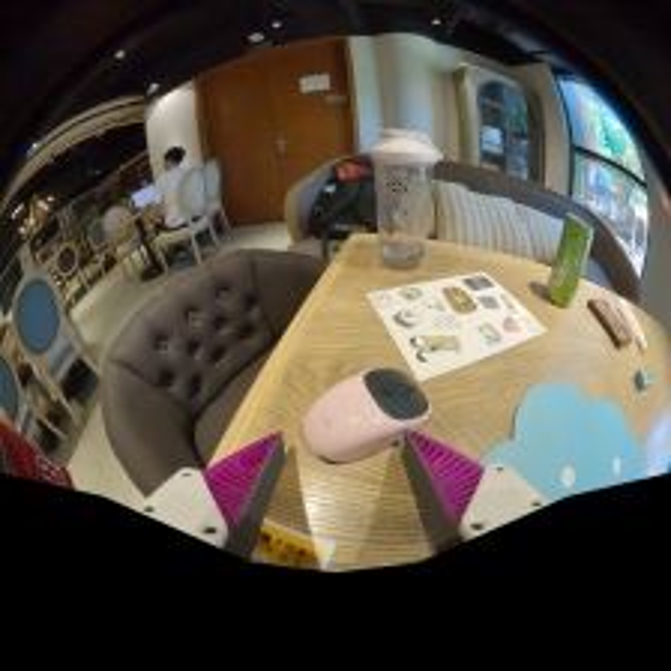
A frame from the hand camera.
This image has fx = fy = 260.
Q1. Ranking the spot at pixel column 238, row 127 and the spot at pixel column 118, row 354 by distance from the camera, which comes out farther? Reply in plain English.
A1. Of the spot at pixel column 238, row 127 and the spot at pixel column 118, row 354, the one with the larger depth is the spot at pixel column 238, row 127.

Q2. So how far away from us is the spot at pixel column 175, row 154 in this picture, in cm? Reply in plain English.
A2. The z-distance from the camera to the spot at pixel column 175, row 154 is 164.9 centimeters.

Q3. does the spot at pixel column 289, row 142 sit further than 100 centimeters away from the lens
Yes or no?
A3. Yes.

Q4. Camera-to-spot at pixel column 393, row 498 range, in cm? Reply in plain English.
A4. Along the camera's viewing axis, the spot at pixel column 393, row 498 is 16.3 centimeters out.

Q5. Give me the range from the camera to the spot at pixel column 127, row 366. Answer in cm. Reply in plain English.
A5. The depth of the spot at pixel column 127, row 366 is 38.6 centimeters.

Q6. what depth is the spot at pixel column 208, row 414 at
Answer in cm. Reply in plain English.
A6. Along the camera's viewing axis, the spot at pixel column 208, row 414 is 53.2 centimeters out.

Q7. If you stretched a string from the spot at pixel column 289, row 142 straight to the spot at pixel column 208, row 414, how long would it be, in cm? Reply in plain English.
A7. The estimated distance from the spot at pixel column 208, row 414 to the spot at pixel column 289, row 142 is 299.6 centimeters.

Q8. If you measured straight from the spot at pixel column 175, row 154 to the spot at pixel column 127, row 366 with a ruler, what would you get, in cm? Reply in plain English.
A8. The spot at pixel column 175, row 154 and the spot at pixel column 127, row 366 are 245.9 centimeters apart.

